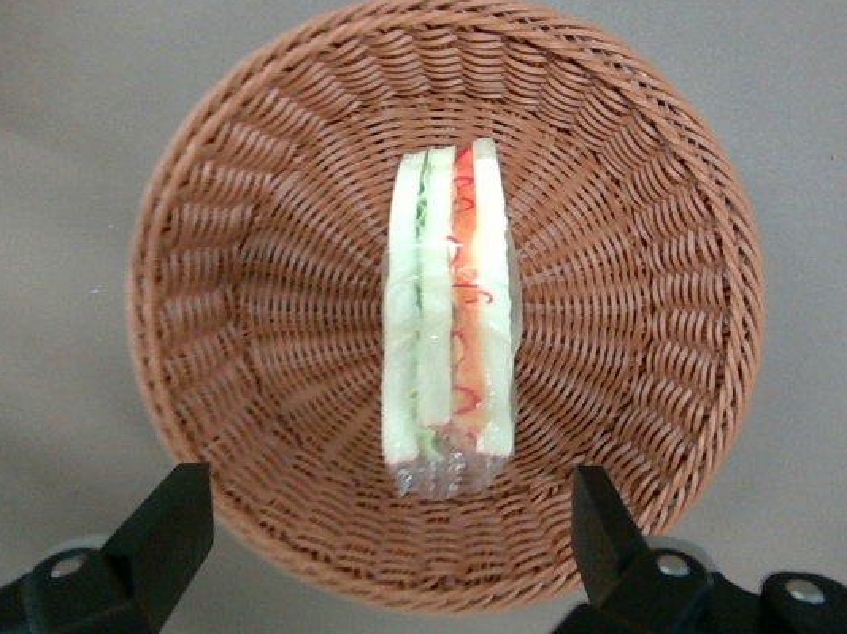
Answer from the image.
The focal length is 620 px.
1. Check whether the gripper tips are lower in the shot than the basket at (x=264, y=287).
yes
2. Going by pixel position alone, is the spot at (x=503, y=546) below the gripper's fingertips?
yes
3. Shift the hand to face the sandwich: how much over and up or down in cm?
2 cm to the right, then 2 cm up
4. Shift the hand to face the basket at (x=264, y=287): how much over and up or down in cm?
8 cm to the left, then 2 cm up
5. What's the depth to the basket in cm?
33 cm
